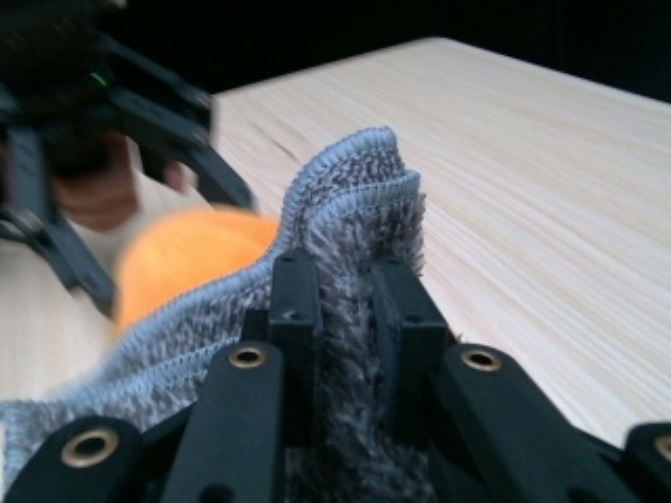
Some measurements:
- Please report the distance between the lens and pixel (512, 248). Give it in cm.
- 31 centimetres.
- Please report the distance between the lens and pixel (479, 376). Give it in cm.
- 7 centimetres.
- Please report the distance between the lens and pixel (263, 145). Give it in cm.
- 43 centimetres.
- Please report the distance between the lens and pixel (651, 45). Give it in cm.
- 133 centimetres.
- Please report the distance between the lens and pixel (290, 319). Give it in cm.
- 7 centimetres.
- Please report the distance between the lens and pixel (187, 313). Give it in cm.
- 10 centimetres.
